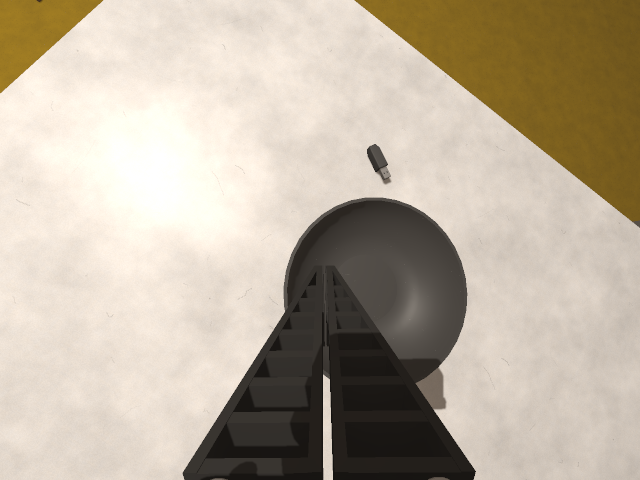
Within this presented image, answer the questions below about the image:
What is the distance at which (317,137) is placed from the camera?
0.960ft

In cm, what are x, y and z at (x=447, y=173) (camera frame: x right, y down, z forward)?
(14.5, -7.5, 31.3)

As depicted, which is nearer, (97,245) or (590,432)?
(97,245)

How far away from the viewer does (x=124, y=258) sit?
0.250m

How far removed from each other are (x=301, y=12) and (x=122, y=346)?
38.4 cm

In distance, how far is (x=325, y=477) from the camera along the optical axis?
256 millimetres

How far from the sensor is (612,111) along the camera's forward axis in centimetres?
150.5

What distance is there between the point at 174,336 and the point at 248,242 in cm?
10.7

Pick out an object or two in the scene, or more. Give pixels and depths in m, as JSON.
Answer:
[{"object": "bowl", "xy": [389, 276], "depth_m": 0.284}, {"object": "plug", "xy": [378, 161], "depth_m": 0.286}]

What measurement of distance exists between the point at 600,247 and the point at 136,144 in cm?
53.0

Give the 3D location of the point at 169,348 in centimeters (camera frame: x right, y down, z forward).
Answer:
(-13.5, 9.7, 24.7)

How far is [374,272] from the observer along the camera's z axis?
282 millimetres

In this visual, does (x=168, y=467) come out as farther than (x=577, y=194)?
No

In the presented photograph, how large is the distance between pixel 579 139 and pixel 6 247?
209.9cm

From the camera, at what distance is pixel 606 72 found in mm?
1530

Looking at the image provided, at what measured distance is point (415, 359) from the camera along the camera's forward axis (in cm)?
25.2

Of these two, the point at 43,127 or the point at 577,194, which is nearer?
the point at 43,127

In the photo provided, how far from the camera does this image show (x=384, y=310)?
27.9 centimetres
